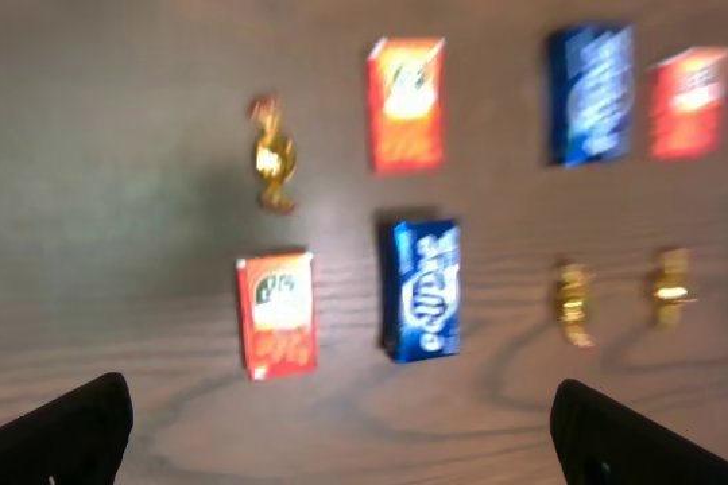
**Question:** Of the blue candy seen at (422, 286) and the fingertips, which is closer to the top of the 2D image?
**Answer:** the blue candy seen at (422, 286)

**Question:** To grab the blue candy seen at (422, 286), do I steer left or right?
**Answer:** right

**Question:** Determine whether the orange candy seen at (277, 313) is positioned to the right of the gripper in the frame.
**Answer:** no

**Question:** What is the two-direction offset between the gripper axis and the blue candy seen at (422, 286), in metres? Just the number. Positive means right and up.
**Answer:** (0.039, -0.047)

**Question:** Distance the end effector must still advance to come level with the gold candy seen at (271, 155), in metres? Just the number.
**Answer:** 0.147

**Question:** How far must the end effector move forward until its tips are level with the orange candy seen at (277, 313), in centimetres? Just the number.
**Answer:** 11.3

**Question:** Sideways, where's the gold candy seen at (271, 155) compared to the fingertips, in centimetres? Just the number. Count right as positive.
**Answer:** -4.0

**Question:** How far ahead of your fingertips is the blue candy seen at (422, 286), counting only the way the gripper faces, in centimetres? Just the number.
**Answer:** 12.7

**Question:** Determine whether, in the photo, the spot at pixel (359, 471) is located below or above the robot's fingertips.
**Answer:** below

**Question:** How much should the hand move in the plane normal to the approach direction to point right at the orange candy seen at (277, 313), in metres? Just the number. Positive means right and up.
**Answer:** (-0.036, -0.058)

